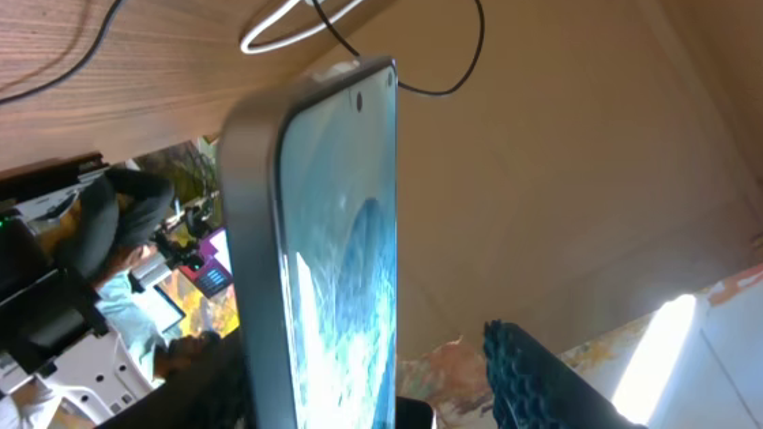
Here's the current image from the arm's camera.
Measured left/right from the fingertips, the phone at column 307, row 155 sits 0.4 inches to the left.
The up/down offset of the phone at column 307, row 155 from the tool axis, in the gripper frame, is 2.0 inches up.
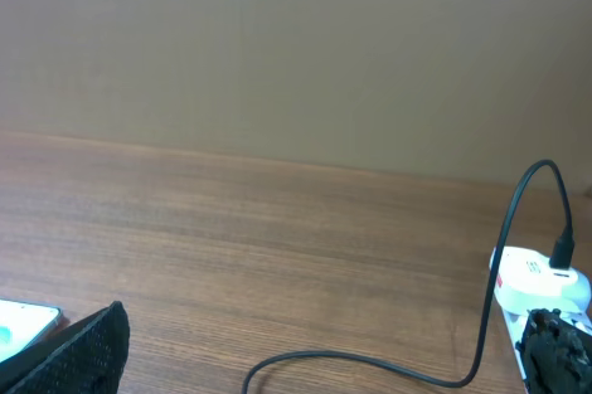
Measured left/right from the fingertips, the phone at column 6, row 324 sits 9.8 inches to the left.
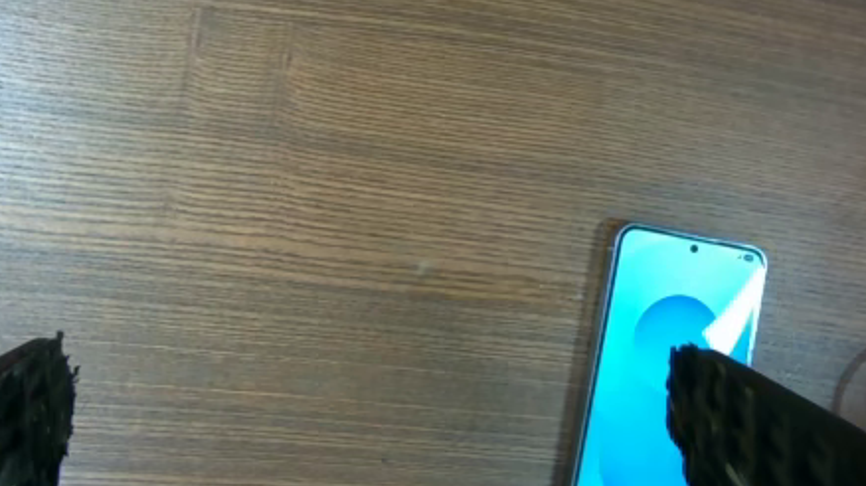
Measured left/right from the fingertips, the phone at column 687, row 279 sits 5.2 inches to the right.
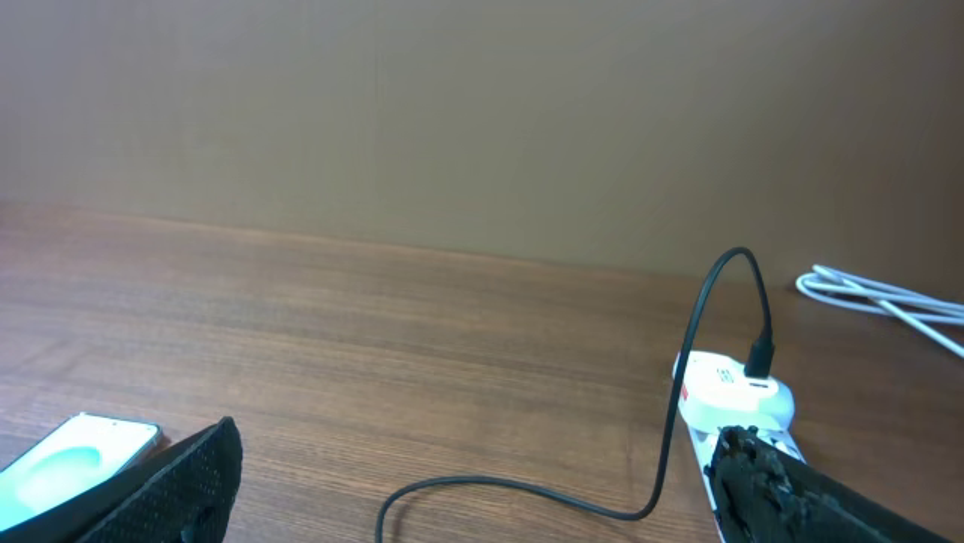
Measured left/right from the fingertips, the phone at column 95, row 444 sits 9.8 inches to the left.
